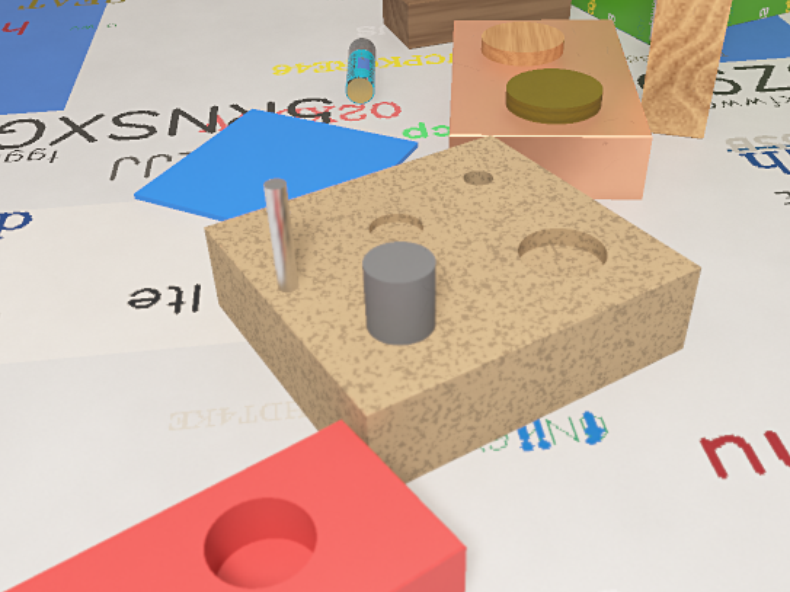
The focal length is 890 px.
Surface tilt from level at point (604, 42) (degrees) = 0
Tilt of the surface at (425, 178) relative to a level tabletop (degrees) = 0
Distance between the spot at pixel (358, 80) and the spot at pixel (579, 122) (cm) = 12.4
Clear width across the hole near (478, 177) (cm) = 1.0
